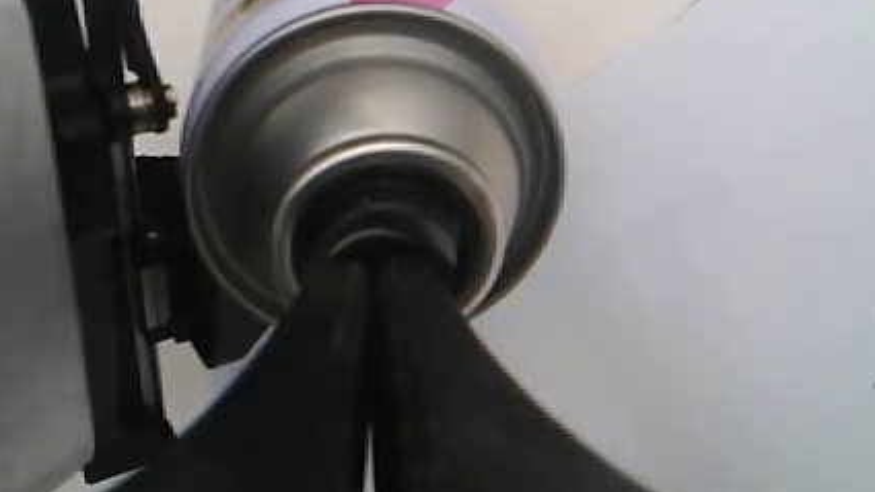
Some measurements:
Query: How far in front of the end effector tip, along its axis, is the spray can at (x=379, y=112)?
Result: Estimated 0.023 m.
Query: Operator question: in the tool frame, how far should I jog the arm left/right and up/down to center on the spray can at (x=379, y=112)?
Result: The gripper should go 0.002 m to the right and 0.026 m up.
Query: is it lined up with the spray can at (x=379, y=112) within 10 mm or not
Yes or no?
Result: No
